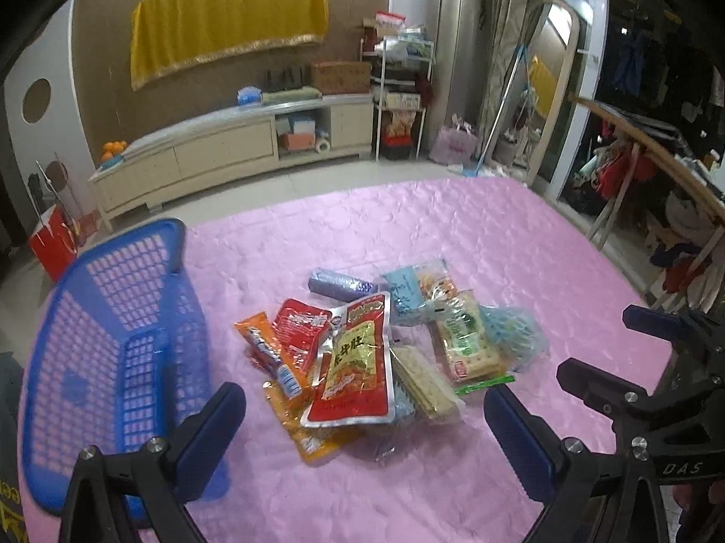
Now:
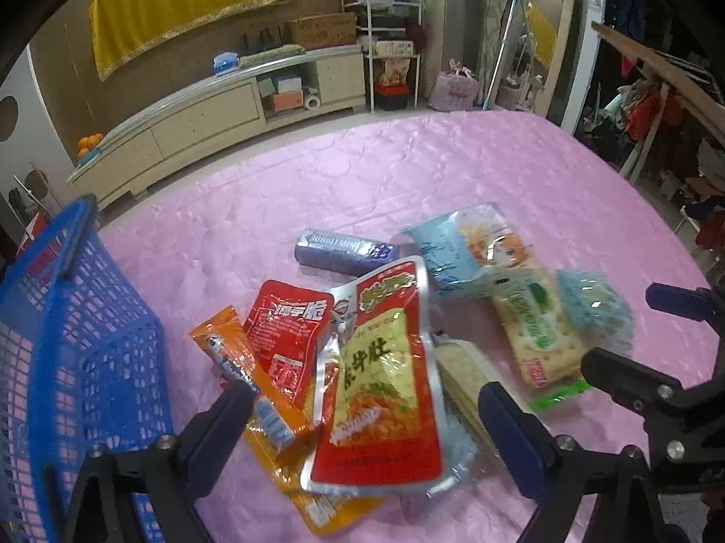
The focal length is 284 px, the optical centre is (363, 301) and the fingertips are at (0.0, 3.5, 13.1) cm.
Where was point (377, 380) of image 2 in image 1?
[354, 359]
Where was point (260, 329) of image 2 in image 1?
[282, 329]
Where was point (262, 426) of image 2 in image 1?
[281, 383]
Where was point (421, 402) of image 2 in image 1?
[379, 371]
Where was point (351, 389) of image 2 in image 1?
[338, 366]
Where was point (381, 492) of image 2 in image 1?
[351, 421]
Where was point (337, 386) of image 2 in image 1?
[329, 366]
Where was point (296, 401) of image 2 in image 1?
[303, 373]
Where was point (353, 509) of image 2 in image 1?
[332, 442]
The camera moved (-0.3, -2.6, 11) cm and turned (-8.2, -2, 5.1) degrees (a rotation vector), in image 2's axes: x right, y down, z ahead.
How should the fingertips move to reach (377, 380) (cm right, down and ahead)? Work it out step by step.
Same point in image 1: (354, 359)
Lens distortion: small
Without the rotation = (354, 359) rotated by (8.2, 2, -5.1) degrees = (367, 318)
Disparity in y = 318 - 380 = -62 px
Pixels from centre = 318 - 301 = 17 px
Depth = (focal length * move down - pixels from centre * move ahead) / disparity = (284 * (-2.6) - 17 * 11) / (-62) = (-738.4 - 187) / (-62) = -925.4 / (-62) = 14.9 cm
Right of the camera: about 0.8 cm
Down from the camera: about 4.3 cm
From the fingertips = (right, down, depth) - fingertips = (0.8, 4.3, 14.9) - (0.0, 3.5, 13.1) = (0.8, 0.8, 1.8) cm
Between the fingers? no
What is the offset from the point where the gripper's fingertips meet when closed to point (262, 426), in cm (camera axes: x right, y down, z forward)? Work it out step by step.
Same point in image 1: (281, 383)
Lens distortion: too large to triangulate
Depth: about 14.0 cm
Right of the camera: about -5.6 cm
Down from the camera: about 7.0 cm
From the fingertips = (right, down, depth) - fingertips = (-5.6, 7.0, 14.0) - (0.0, 3.5, 13.1) = (-5.6, 3.5, 0.9) cm
Between the fingers? no
